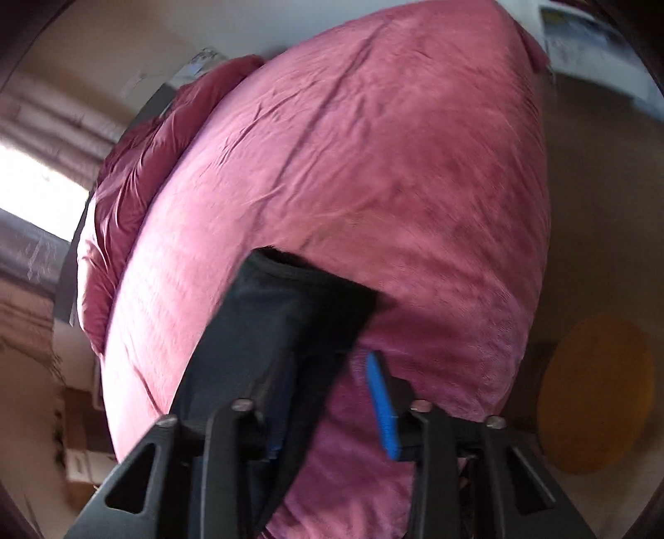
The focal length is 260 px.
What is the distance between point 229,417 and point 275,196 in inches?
10.65

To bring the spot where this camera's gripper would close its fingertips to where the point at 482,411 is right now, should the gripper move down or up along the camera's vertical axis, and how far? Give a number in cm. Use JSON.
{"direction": "down", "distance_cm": 4.0}

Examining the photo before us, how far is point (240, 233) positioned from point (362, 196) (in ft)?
0.56

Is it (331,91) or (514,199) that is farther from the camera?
(331,91)

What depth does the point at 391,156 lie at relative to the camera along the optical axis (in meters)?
0.21

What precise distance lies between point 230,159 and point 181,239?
19.5cm

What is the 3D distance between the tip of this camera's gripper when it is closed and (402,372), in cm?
5.8

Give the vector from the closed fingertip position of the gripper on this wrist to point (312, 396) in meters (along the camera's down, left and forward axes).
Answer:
(0.043, 0.014, 0.051)

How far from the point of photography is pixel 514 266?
141 mm

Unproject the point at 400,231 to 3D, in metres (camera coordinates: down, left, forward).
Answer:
(-0.045, -0.053, 0.185)

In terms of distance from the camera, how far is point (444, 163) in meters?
0.18

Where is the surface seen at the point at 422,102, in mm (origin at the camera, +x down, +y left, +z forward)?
(-208, -102, 213)

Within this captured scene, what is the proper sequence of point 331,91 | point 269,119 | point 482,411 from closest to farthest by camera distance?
point 482,411 → point 331,91 → point 269,119

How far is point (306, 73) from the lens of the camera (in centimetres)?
42.7

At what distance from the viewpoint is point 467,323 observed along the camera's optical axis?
5.72 inches

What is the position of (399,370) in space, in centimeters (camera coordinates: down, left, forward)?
(5.3, -4.6, 16.0)

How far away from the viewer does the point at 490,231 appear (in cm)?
15.0

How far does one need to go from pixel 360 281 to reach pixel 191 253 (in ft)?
1.13

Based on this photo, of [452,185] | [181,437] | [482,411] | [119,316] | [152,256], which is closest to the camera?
[181,437]

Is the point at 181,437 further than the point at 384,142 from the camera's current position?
No

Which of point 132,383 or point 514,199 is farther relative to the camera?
point 132,383

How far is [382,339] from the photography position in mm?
172

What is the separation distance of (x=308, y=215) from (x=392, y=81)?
233 mm

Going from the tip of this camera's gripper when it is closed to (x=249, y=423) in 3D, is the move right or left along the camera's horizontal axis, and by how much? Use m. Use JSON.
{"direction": "left", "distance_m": 0.028}

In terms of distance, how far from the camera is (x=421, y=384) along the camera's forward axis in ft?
0.49

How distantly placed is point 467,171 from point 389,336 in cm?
14.3

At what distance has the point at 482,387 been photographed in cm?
13.0
